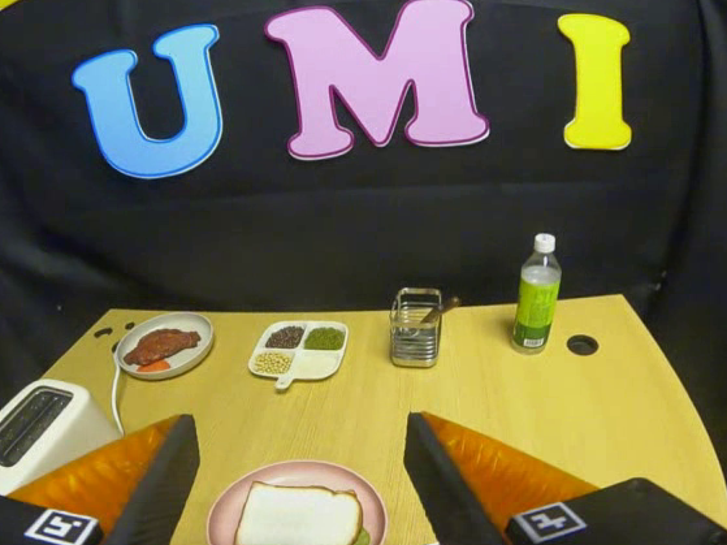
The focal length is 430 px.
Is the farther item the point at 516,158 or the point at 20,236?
the point at 20,236

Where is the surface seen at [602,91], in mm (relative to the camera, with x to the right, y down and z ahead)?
(444, -359, 613)

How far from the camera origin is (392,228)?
2.581 ft

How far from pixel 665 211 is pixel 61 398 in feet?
3.602

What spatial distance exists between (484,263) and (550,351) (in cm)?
25.0

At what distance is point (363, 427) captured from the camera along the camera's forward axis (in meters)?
0.549

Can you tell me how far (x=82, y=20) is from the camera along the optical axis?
1.837ft

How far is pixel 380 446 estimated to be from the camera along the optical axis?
512mm

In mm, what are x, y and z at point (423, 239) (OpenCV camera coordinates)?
(113, -69, 794)

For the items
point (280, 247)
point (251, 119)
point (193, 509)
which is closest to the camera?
point (193, 509)

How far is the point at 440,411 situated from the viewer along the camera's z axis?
55.8 cm

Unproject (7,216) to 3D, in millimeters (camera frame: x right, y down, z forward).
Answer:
(-920, -162, 817)

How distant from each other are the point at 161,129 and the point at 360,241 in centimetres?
45.6

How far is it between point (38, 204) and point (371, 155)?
31.93 inches

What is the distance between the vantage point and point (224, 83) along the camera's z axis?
0.648 m

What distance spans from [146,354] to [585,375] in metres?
0.768

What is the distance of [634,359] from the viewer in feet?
1.881

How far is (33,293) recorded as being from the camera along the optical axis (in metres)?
0.932

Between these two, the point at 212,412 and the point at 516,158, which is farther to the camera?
the point at 516,158

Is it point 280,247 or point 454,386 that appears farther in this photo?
point 280,247

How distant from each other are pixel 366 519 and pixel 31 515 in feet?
1.381

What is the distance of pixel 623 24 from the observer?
53.3 cm

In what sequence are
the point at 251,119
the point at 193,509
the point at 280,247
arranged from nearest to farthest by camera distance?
the point at 193,509, the point at 251,119, the point at 280,247
